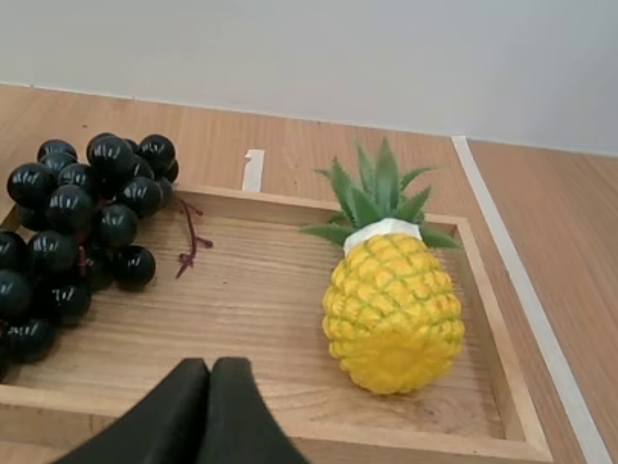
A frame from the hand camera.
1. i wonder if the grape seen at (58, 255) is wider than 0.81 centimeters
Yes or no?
Yes
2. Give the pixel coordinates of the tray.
(266, 324)
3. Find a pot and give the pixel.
I don't see a pot.
